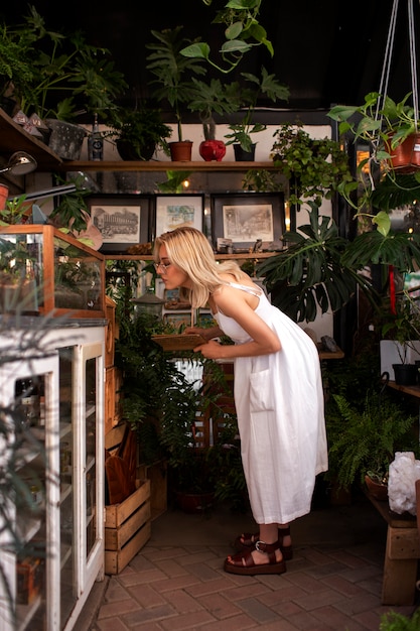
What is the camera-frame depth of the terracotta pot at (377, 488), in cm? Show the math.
Edge pixels: (366, 475), (386, 501)
True span across the view ≈ 15.7 cm
Apparent span = √((386 - 366)² + (501 - 475)²) = 33 px
Focal length ≈ 650 px
Depth = focal length · true span / apparent span = 650 · 15.7 / 33 = 309.2 cm
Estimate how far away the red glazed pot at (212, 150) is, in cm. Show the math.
Edge pixels: (199, 150), (226, 150)
True span across the view ≈ 19.2 cm
Apparent span = 226 - 199 = 27 px
Depth = focal length · true span / apparent span = 650 · 19.2 / 27 = 462.2 cm
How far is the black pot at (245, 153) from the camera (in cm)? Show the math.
Edge pixels: (233, 152), (255, 152)
True span across the view ≈ 15.6 cm
Apparent span = 255 - 233 = 22 px
Depth = focal length · true span / apparent span = 650 · 15.6 / 22 = 460.9 cm
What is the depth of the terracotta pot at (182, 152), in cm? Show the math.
Edge pixels: (168, 146), (192, 146)
True span across the view ≈ 16.8 cm
Apparent span = 192 - 168 = 24 px
Depth = focal length · true span / apparent span = 650 · 16.8 / 24 = 455.0 cm
